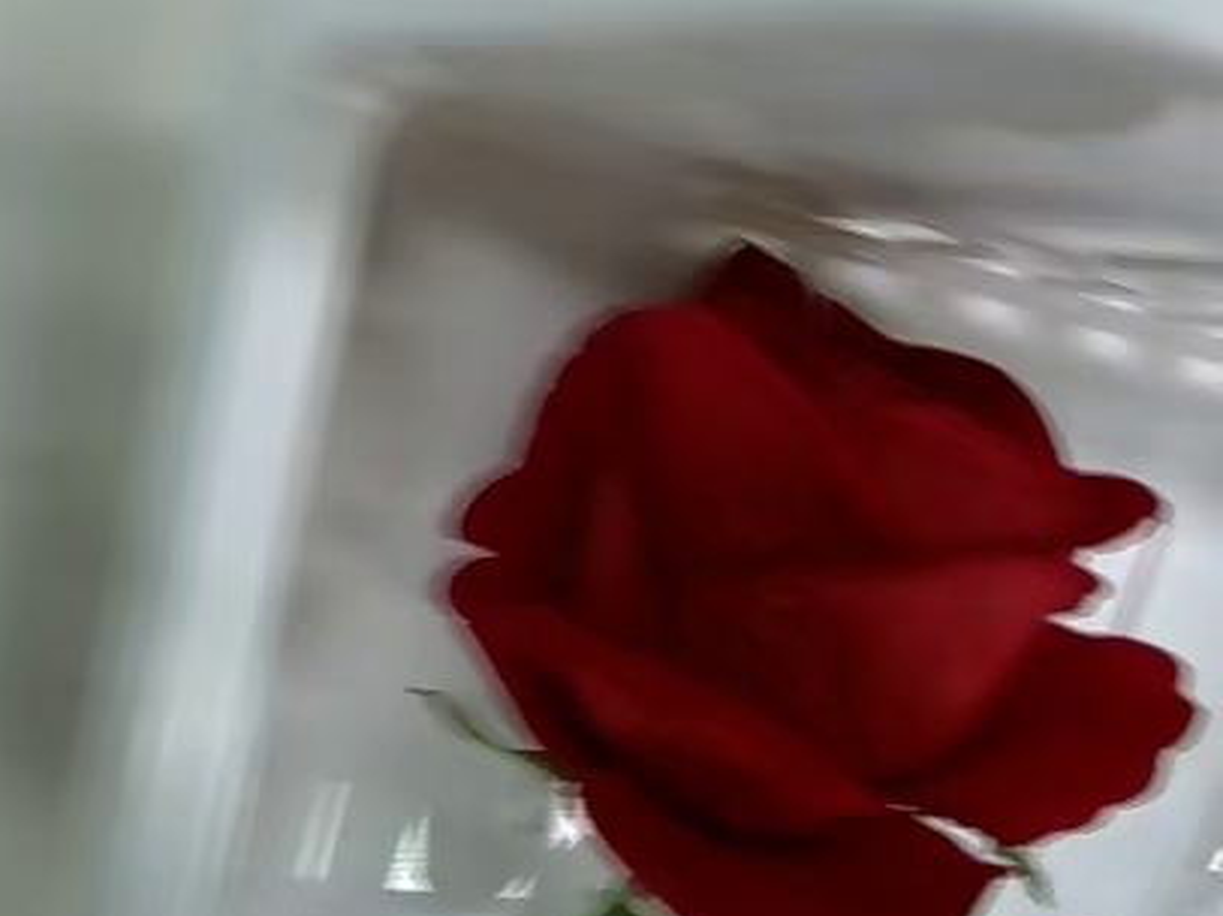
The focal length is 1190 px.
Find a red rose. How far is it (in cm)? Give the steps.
Position in the image: (763, 589)
Endpoints: (542, 407), (1066, 826)
Apparent size = sqrt((1066 - 542)**2 + (826 - 407)**2) = 671 px
Physical size ~ 7.4 cm
Distance = focal length * physical size / apparent size = 1190 * 7.4 / 671 = 13.1 cm
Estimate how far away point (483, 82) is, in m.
0.161
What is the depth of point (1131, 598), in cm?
23.2
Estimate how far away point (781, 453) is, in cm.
12.2
